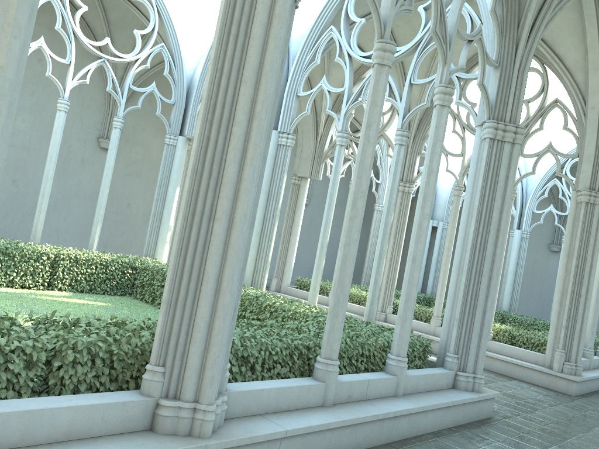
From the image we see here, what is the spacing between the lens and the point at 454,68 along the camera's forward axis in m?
6.47

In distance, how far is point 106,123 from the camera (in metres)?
16.1

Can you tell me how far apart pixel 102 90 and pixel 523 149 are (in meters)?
12.2

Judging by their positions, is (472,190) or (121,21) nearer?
(472,190)

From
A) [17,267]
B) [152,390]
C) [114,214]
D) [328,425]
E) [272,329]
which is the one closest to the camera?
[152,390]

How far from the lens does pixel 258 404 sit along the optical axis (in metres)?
4.45

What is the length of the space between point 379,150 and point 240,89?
52.5ft

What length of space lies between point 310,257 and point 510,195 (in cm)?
1659

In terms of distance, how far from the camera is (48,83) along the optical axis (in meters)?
14.9

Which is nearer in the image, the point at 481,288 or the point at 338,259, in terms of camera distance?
the point at 338,259

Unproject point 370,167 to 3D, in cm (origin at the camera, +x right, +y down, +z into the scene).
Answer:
(72, -58, 524)

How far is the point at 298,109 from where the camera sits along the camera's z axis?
1631 centimetres

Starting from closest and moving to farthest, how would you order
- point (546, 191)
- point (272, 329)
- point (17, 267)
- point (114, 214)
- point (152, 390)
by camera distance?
point (152, 390), point (272, 329), point (17, 267), point (114, 214), point (546, 191)

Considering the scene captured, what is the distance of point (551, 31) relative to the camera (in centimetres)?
1062

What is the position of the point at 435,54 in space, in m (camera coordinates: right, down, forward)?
(3.27, -4.09, 12.48)

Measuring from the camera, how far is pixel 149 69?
1639cm

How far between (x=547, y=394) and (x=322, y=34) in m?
8.13

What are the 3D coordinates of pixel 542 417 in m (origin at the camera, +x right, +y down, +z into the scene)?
(3.66, 2.91, 7.81)

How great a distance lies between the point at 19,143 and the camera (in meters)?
14.5

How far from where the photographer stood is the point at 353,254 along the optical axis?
17.0 feet

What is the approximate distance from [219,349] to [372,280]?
16.3ft

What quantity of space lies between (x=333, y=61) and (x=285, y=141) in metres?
5.60
